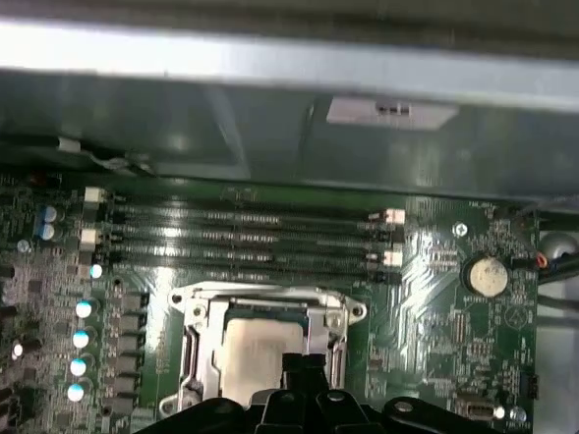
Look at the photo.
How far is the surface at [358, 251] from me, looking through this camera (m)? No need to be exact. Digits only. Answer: 0.20
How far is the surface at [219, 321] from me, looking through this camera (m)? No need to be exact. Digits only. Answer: 0.19
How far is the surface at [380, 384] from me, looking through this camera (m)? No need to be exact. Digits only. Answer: 0.20
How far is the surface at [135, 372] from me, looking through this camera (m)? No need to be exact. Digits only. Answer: 0.20
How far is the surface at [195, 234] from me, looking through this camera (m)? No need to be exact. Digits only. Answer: 0.20
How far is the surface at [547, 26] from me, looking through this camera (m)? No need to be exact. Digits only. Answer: 0.06
